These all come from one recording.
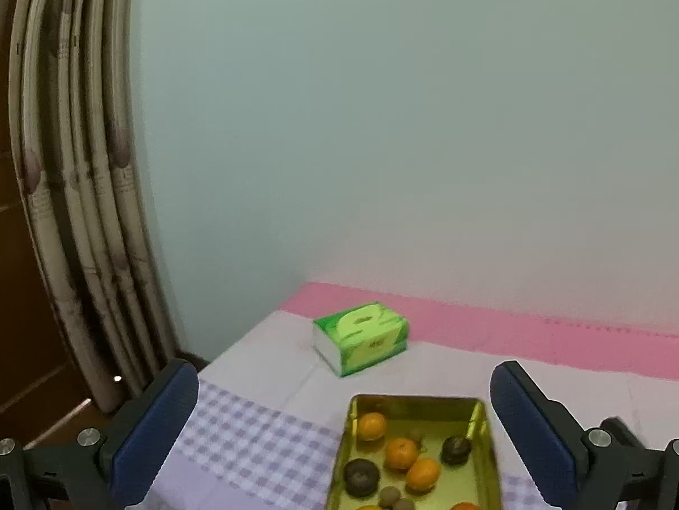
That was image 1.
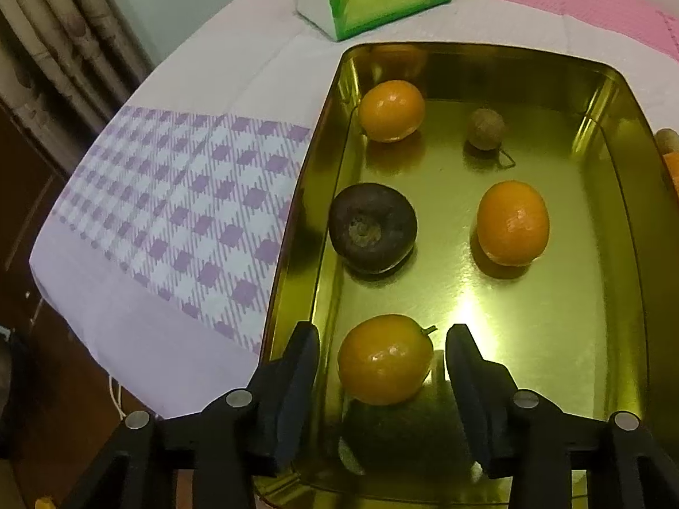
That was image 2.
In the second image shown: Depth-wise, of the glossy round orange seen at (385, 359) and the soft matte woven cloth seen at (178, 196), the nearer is the glossy round orange.
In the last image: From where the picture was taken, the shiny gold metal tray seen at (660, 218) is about five inches away.
